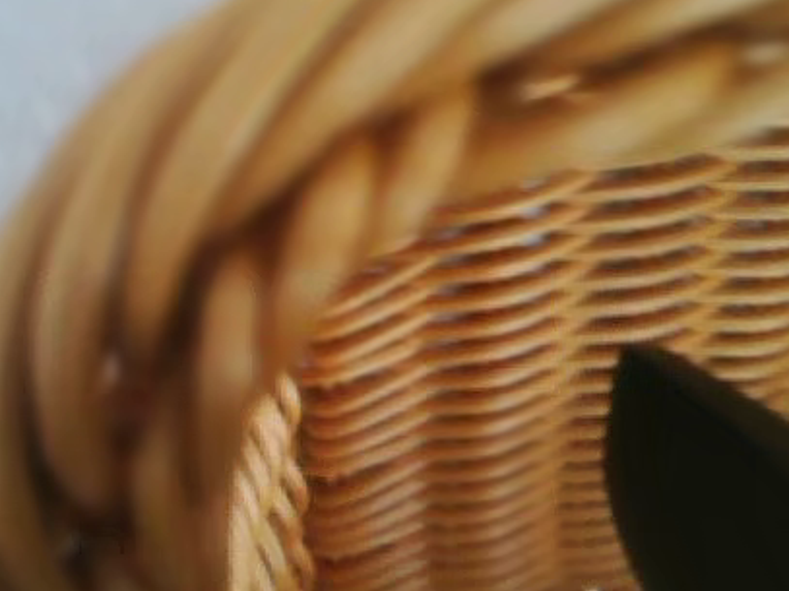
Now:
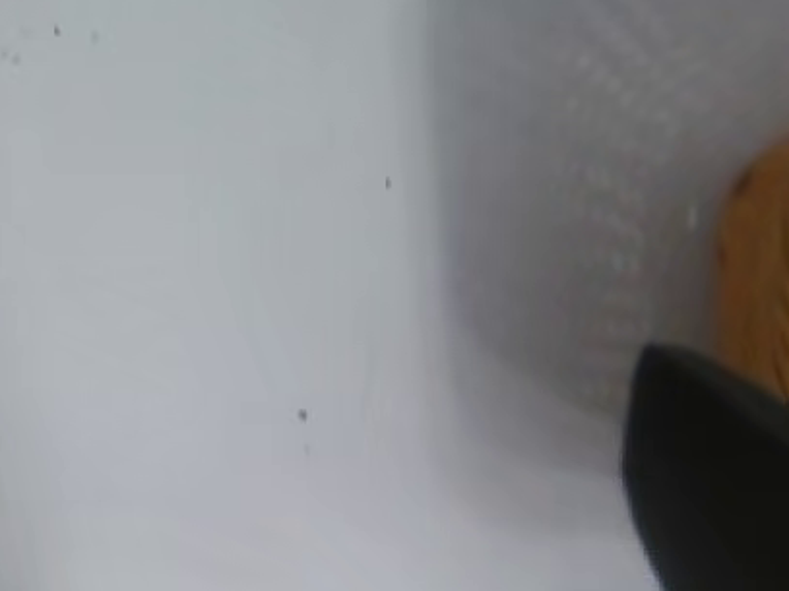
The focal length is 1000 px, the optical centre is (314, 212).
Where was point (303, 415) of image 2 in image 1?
out of view
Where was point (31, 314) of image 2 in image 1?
out of view
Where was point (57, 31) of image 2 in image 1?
out of view
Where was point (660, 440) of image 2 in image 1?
on the gripper
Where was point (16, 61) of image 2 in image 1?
out of view
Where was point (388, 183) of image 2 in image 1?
out of view
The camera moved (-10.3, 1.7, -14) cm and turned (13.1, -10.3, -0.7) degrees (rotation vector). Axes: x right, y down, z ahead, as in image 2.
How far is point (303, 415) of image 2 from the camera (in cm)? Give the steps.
In image 1: out of view, so can't triangulate
Estimated depth ≈ 31.0 cm
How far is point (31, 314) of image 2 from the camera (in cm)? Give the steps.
In image 1: out of view, so can't triangulate
Estimated depth ≈ 29.6 cm
